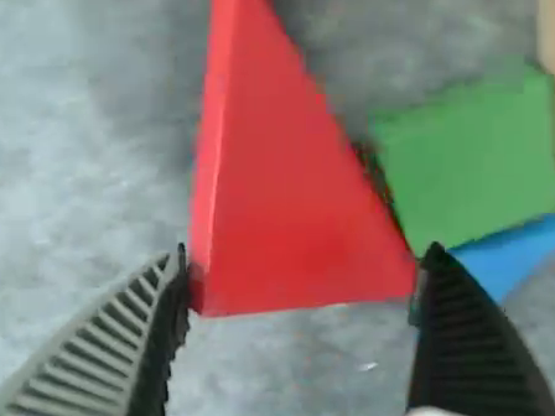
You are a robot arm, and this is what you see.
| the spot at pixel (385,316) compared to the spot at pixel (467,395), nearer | the spot at pixel (467,395) |
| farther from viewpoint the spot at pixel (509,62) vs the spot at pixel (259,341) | the spot at pixel (259,341) |
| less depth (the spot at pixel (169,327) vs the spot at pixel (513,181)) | the spot at pixel (169,327) |
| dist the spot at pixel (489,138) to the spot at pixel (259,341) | 8.2 cm |
